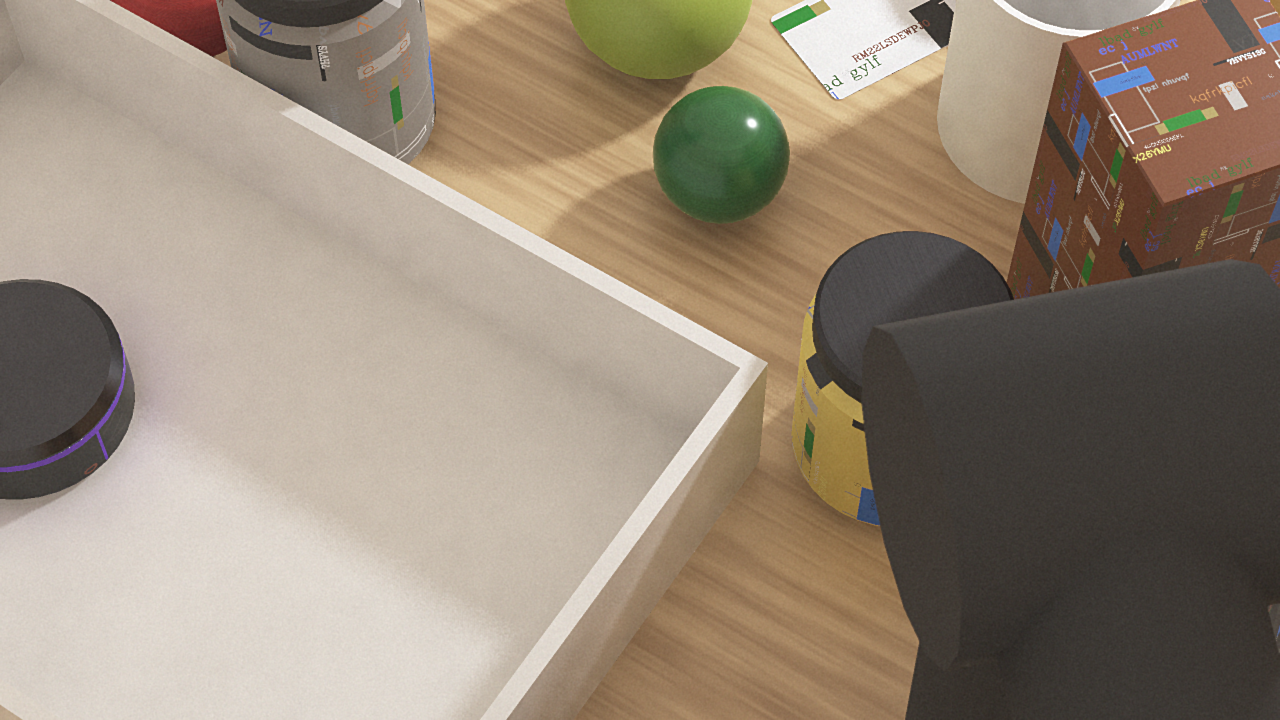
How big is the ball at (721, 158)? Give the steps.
Physical size ≈ 5.6 cm
Edge pixels: (721, 86), (721, 223)
Apparent size = 223 − 86 = 137 px
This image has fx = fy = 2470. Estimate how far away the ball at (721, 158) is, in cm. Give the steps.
Depth = focal length × physical size ÷ apparent size = 2470 × 5.6 ÷ 137 = 101.0 cm
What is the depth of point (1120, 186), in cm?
84.1
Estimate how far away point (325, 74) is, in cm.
97.3
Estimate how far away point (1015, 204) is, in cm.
104.5
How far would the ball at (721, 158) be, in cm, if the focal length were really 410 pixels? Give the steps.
Depth = focal length × physical size ÷ apparent size = 410 × 5.6 ÷ 137 = 16.8 cm
